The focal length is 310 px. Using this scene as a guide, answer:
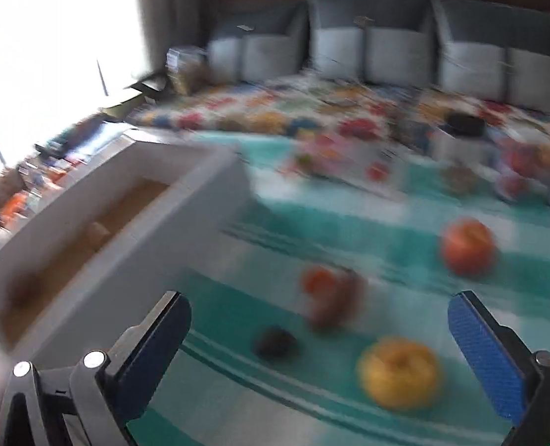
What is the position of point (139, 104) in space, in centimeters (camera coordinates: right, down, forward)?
(-75.7, -62.2, 145.7)

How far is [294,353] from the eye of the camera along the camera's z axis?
0.945 feet

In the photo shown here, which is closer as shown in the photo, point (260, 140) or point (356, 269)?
point (356, 269)

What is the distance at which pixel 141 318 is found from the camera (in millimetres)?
331

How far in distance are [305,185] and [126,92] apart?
1443 mm

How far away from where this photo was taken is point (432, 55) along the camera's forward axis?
38.30 inches

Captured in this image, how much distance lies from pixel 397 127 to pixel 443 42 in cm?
55.6

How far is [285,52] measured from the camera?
4.122ft

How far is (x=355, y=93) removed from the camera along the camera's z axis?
41.53 inches

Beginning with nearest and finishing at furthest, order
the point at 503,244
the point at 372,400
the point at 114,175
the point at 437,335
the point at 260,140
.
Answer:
the point at 372,400
the point at 437,335
the point at 503,244
the point at 114,175
the point at 260,140

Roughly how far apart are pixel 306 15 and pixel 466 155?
120.4 cm

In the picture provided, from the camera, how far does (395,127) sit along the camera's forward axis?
2.597 ft

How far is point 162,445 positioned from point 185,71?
5.051 ft

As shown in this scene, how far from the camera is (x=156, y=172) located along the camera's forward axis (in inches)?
22.83

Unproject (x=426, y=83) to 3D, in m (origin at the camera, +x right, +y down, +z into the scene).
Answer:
(0.597, -0.565, 1.025)

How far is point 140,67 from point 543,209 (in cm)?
194.8

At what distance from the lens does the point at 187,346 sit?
31.1 cm

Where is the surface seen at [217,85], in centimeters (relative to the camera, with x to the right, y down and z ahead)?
(-32.0, -71.3, 146.4)

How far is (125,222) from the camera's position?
50.5 centimetres

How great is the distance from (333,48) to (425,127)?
605 millimetres

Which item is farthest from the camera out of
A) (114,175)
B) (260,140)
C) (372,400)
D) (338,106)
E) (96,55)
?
(96,55)

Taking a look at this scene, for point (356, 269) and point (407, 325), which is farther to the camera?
point (356, 269)
